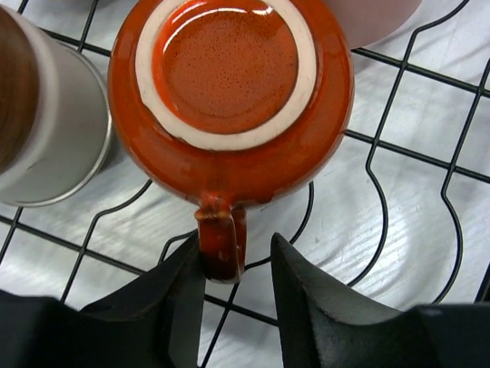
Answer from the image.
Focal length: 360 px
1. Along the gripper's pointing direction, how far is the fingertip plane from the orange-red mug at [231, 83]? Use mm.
9 millimeters
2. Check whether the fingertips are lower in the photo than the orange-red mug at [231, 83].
yes
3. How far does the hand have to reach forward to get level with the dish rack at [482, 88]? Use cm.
5.1 centimeters
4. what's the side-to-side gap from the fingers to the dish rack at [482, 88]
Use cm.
right by 10.6 centimeters
